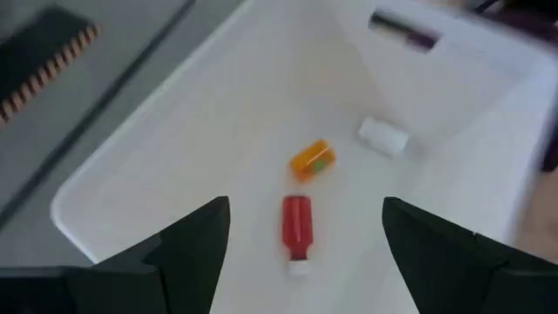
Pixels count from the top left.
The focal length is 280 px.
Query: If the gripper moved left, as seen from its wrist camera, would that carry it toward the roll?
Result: no
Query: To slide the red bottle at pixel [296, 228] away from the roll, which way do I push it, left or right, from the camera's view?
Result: left
